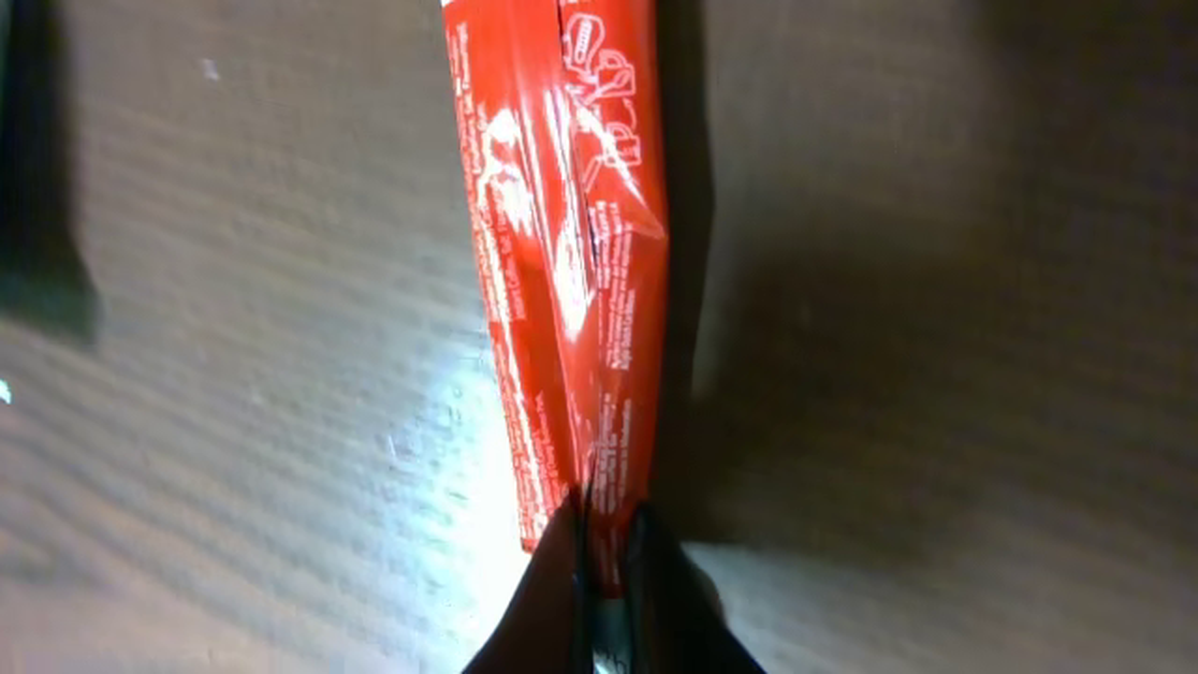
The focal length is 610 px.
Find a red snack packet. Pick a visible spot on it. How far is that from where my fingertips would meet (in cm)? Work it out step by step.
Where the fingertips would meet: pixel (592, 557), depth ≈ 9.5 cm
Red snack packet: pixel (551, 57), depth ≈ 8.3 cm
Ahead = object depth - fingertip depth = 8.3 - 9.5 = -1.2 cm
Right of the fingertips ≈ -0.6 cm
Down from the fingertips ≈ -7.3 cm
Total distance = sqrt(ahead^2 + right^2 + down^2) = sqrt((-1.2)^2 + (-0.6)^2 + (-7.3)^2) = 7.4 cm
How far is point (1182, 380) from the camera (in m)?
0.080
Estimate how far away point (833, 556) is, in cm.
9.5
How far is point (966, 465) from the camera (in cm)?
8.8
